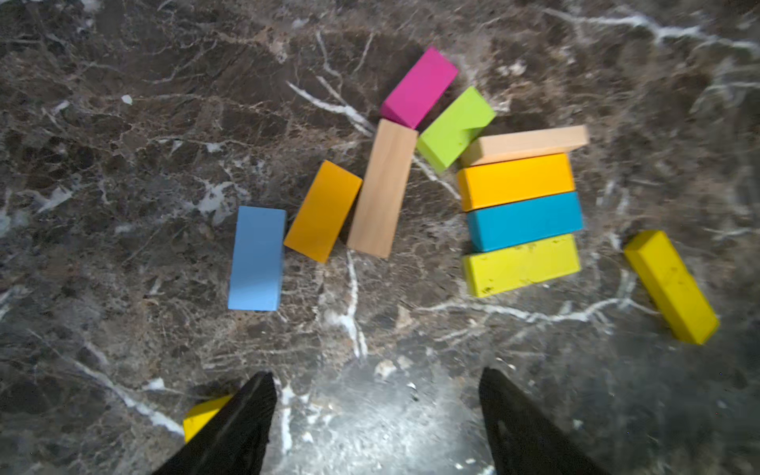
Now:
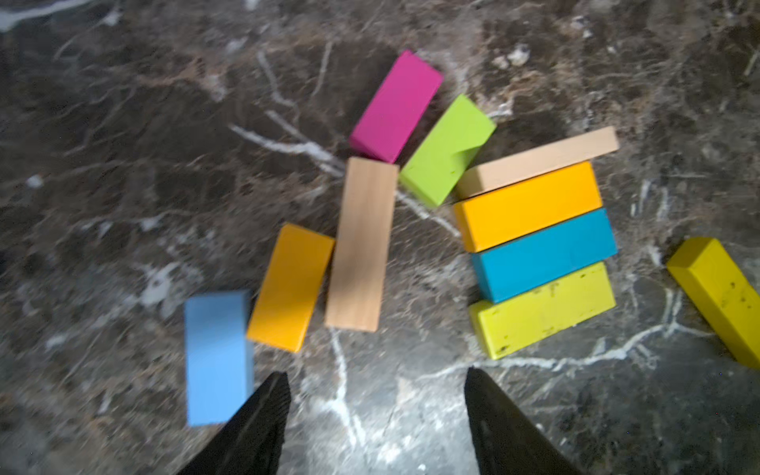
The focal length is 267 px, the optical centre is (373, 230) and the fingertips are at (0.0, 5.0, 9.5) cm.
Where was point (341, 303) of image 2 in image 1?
[362, 232]
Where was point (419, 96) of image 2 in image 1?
[438, 82]
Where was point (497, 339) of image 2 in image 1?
[483, 280]
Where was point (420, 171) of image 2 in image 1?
[434, 139]
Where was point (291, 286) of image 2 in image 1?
[324, 210]
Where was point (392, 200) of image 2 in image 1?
[410, 158]
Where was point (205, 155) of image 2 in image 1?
[265, 102]
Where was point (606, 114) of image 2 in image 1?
[582, 123]
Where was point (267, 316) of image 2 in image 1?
[302, 232]
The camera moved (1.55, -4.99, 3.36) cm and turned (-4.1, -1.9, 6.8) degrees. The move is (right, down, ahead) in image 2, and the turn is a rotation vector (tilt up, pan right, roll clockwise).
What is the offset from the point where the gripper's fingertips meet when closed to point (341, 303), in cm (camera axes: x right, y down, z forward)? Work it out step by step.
Match in image 1: (362, 232)
Lens distortion: small
With the camera's turn undone = (362, 232) rotated by (4.1, 1.9, -6.8) degrees = (370, 214)
Parallax in y = 214 - 303 = -89 px
Pixels from centre = 214 - 230 = -16 px
Depth = (focal length * move down - pixels from centre * move ahead) / parallax = (267 * (-4.99) - (-16) * 3.36) / (-89) = (-1332.33 - (-53.76)) / (-89) = -1278.57 / (-89) = 14.4 cm
Right of the camera: about -1.7 cm
Down from the camera: about 3.7 cm
From the fingertips = (right, down, depth) - fingertips = (-1.7, 3.7, 14.4) - (0.0, 5.0, 9.5) = (-1.7, -1.3, 4.9) cm
Between the fingers? no
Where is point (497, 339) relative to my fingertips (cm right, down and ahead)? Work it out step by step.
Match in image 1: (483, 280)
Lens distortion: small
With the camera's turn undone = (483, 280) rotated by (4.1, 1.9, -6.8) degrees = (497, 247)
Parallax in y = 247 - 339 = -92 px
Pixels from centre = 247 - 230 = 17 px
Depth = (focal length * move down - pixels from centre * move ahead) / parallax = (267 * (-4.99) - 17 * 3.36) / (-92) = (-1332.33 - 57.12) / (-92) = -1389.45 / (-92) = 15.1 cm
Right of the camera: about 7.1 cm
Down from the camera: about 5.8 cm
From the fingertips = (right, down, depth) - fingertips = (7.1, 5.8, 15.1) - (0.0, 5.0, 9.5) = (7.1, 0.8, 5.6) cm
Between the fingers? no
